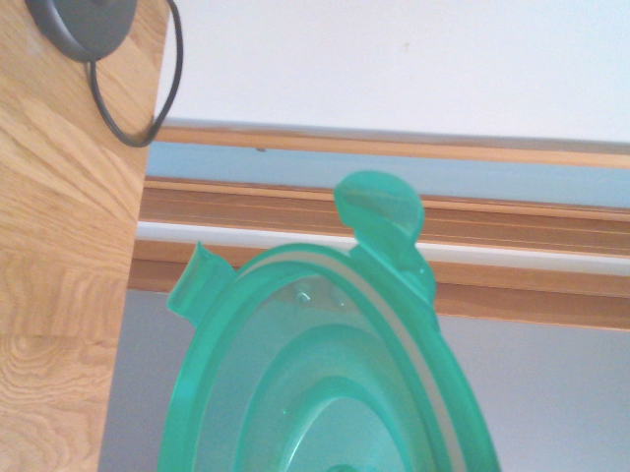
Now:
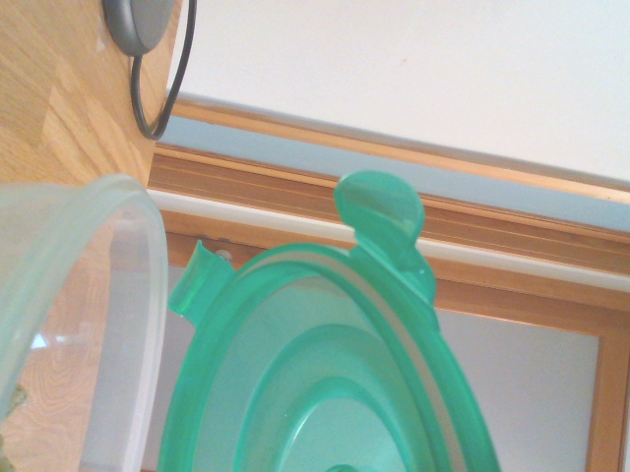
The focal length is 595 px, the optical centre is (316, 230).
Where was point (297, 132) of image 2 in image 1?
[331, 144]
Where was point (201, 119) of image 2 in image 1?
[238, 143]
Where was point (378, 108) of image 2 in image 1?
[401, 107]
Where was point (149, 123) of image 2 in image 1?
[130, 131]
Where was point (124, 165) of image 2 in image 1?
[98, 169]
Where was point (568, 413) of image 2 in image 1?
out of view
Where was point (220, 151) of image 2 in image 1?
[288, 183]
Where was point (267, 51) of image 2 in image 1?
[274, 63]
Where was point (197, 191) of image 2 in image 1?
[271, 223]
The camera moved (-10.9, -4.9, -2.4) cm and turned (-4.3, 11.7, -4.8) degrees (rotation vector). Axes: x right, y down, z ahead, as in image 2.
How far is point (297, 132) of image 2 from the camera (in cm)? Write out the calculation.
Match in image 1: (331, 144)
Lens distortion: small
With the camera's turn undone = (331, 144) rotated by (4.3, -11.7, 4.8) degrees = (217, 93)
Parallax in x = 217 - 297 = -80 px
Pixels from centre = 217 - 316 = -99 px
Depth = (focal length × move right - pixels from centre × move ahead) / parallax = (595 × (-10.9) - (-99) × (-2.4)) / (-80) = (-6485.5 - 237.6) / (-80) = -6723.1 / (-80) = 84.0 cm
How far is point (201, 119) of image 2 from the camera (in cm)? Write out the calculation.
Match in image 1: (238, 143)
Lens distortion: small
With the camera's turn undone = (238, 143) rotated by (4.3, -11.7, 4.8) degrees = (117, 79)
Parallax in x = 117 - 201 = -84 px
Pixels from centre = 117 - 316 = -199 px
Depth = (focal length × move right - pixels from centre × move ahead) / parallax = (595 × (-10.9) - (-199) × (-2.4)) / (-84) = (-6485.5 - 477.6) / (-84) = -6963.1 / (-84) = 82.9 cm
